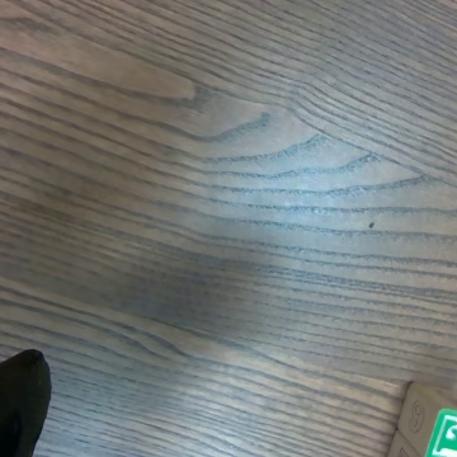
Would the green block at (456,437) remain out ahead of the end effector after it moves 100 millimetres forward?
No

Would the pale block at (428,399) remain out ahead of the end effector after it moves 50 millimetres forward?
Yes

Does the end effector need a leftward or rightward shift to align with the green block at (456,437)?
That's right.

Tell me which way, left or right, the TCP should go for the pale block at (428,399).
The pale block at (428,399)? right.

